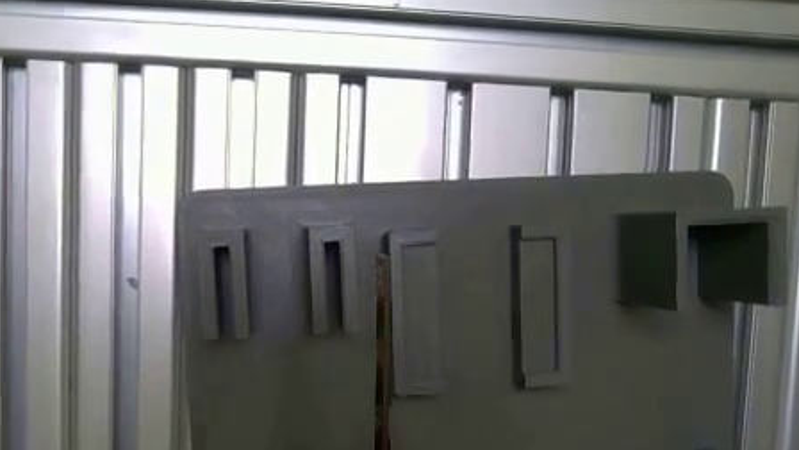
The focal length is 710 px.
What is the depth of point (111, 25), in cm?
24.5
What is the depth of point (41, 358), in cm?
25.3
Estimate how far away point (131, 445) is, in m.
0.259
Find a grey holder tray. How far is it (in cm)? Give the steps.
Location: (564, 313)
Edge pixels: (186, 378), (732, 378)
Apparent span = 732 - 186 = 546 px
True span ~ 20.7 cm
Depth = focal length * true span / apparent span = 710 * 20.7 / 546 = 26.9 cm
